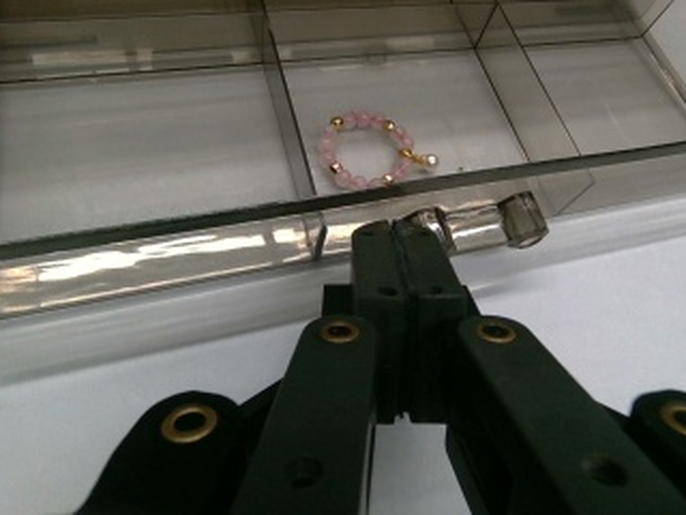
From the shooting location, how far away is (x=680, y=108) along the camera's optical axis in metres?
0.157

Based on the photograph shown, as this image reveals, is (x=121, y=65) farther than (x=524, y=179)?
Yes

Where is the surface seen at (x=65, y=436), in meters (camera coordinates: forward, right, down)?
(0.089, -0.053, 0.034)

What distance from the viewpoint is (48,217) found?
4.26 inches

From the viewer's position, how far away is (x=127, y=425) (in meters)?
0.091

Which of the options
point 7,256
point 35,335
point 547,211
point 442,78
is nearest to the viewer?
point 7,256

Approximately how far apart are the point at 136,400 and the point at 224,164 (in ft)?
0.198

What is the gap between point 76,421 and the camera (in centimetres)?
9.0

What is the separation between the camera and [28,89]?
125 millimetres

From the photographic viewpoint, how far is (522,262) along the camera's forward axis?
118mm

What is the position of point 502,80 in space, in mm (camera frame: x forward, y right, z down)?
(145, 51, -56)

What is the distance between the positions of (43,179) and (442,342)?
0.102m

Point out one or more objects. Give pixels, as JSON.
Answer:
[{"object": "pink bead bracelet", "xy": [369, 151]}]

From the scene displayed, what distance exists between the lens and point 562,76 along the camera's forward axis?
15.3cm

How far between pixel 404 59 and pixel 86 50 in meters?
0.094

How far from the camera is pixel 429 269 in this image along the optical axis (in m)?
0.079

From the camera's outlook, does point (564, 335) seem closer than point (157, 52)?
Yes

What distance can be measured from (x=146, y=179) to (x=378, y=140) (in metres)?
0.062
